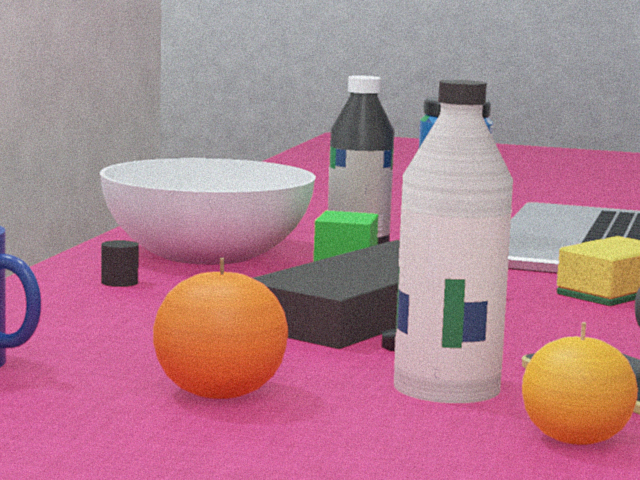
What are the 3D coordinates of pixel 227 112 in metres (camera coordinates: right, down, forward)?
(-0.283, -0.391, 4.501)

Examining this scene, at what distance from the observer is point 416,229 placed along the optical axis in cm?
91.9

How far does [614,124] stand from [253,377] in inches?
119.50

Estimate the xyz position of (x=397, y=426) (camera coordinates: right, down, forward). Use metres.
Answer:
(0.046, 0.112, 0.880)

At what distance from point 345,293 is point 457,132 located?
19.0cm

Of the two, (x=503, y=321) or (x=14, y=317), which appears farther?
(x=14, y=317)

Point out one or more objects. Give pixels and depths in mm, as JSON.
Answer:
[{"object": "bottle", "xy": [362, 156], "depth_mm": 1358}]

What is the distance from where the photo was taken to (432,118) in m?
1.36

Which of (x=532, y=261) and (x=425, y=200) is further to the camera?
(x=532, y=261)

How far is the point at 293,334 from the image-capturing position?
106.4cm

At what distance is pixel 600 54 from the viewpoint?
379.3 cm

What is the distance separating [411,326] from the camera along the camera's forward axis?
932 mm

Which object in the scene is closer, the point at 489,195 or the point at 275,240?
the point at 489,195

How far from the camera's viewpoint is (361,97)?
1365 millimetres

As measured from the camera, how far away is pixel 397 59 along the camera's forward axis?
4135 millimetres

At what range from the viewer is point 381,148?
53.63 inches

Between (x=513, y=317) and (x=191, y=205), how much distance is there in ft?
0.95

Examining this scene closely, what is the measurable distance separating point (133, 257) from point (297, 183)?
0.22m
